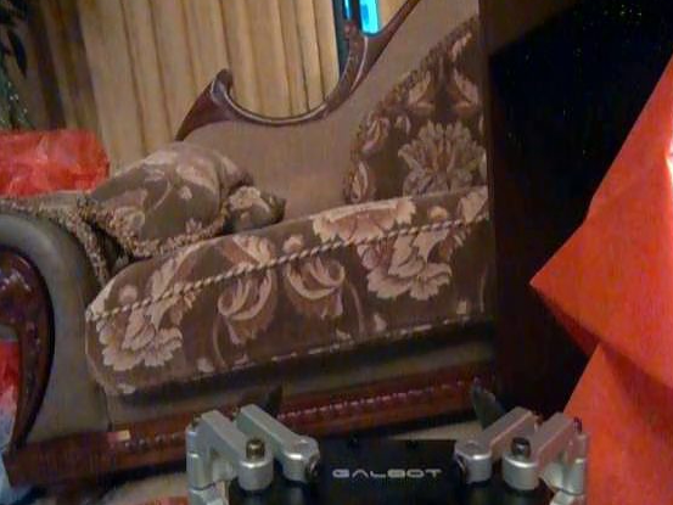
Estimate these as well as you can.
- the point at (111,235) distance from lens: 39.6 inches.
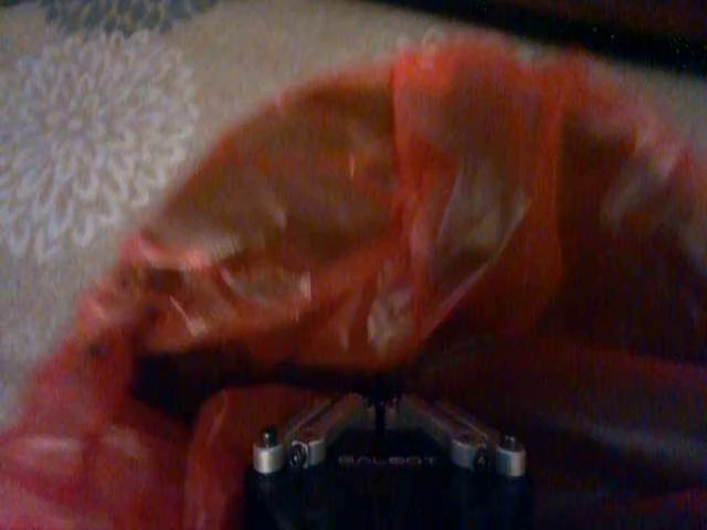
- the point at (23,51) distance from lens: 21.8 inches.
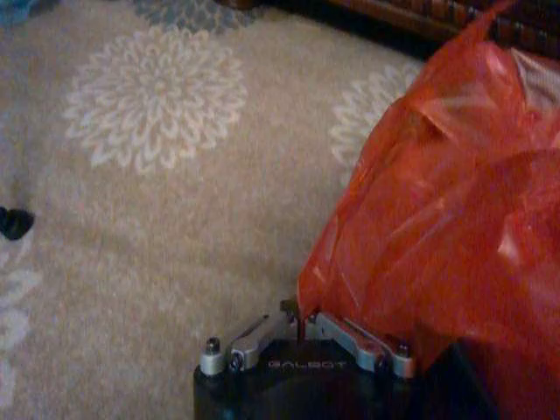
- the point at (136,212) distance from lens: 16.4 inches.
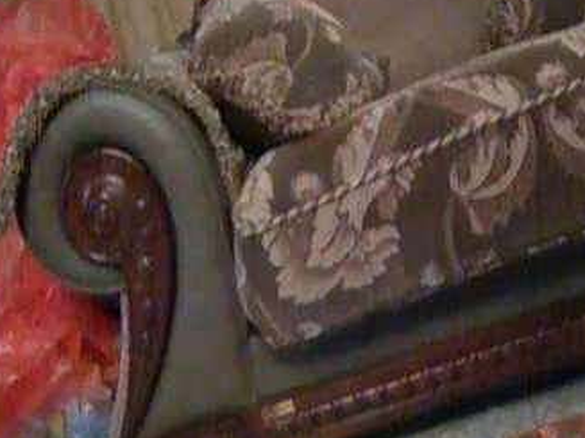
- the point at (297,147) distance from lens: 36.4 inches.
